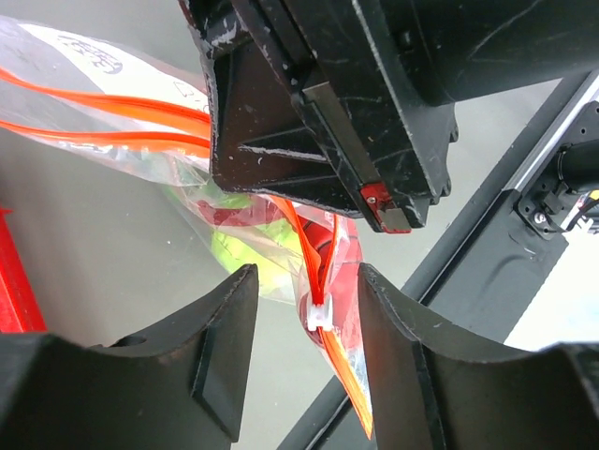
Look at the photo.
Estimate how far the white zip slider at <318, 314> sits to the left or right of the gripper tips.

0.005 meters to the right

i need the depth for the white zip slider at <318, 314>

0.154 meters

